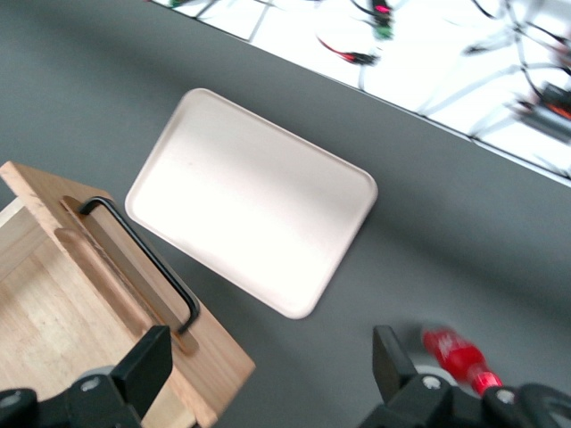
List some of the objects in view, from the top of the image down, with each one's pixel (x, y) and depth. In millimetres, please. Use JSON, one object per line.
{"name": "white rectangular tray", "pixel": [271, 211], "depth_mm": 588}
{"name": "wooden drawer box", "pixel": [78, 292], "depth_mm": 396}
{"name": "red plastic bottle", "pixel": [457, 355], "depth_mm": 447}

